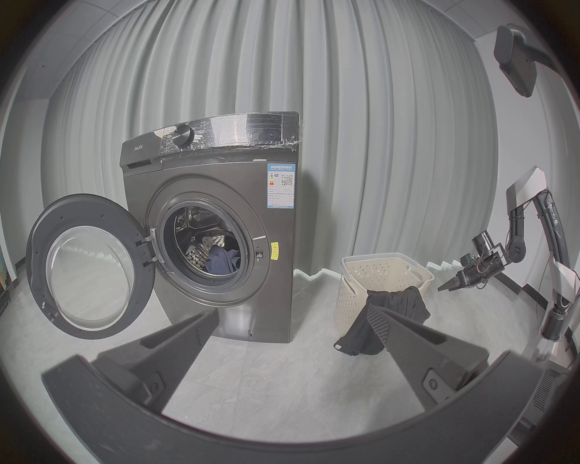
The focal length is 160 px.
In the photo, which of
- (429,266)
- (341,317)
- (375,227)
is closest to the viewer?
(341,317)

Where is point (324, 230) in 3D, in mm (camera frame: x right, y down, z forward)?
(227, -10, 1011)

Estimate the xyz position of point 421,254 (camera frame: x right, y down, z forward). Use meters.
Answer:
(1.149, 0.201, 1.107)

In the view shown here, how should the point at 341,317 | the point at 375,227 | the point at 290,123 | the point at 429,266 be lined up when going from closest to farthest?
the point at 290,123 → the point at 341,317 → the point at 375,227 → the point at 429,266

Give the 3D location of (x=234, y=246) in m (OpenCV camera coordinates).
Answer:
(-0.259, 0.068, 0.711)

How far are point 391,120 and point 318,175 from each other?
615mm

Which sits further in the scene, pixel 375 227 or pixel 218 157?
pixel 375 227

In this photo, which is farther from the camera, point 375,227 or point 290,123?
point 375,227

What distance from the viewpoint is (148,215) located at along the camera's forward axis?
0.410m

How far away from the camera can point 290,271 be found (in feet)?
1.501

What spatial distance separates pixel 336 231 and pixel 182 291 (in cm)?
93.7

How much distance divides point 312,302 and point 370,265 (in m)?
0.396

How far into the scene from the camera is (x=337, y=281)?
3.456 feet

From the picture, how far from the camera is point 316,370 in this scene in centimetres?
49.1

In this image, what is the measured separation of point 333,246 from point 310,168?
554mm

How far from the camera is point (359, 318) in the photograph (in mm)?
465

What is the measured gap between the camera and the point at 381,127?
2.524 feet

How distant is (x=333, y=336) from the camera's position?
647 millimetres

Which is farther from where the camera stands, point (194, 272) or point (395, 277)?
point (395, 277)

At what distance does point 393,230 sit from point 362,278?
532mm

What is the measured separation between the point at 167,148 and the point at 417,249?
65.85 inches

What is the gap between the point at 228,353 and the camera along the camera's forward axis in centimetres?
53.8

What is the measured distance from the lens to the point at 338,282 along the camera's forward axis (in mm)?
1047
